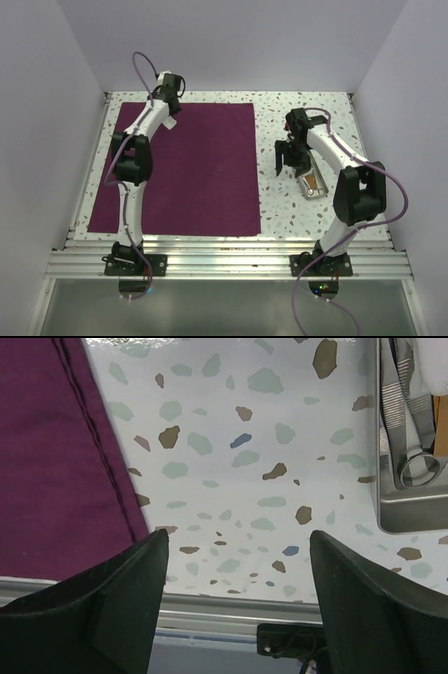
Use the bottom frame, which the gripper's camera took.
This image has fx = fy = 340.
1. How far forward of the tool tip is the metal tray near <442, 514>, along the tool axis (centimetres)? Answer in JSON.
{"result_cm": 5.1}
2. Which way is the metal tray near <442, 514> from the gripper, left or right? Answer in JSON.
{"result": "right"}
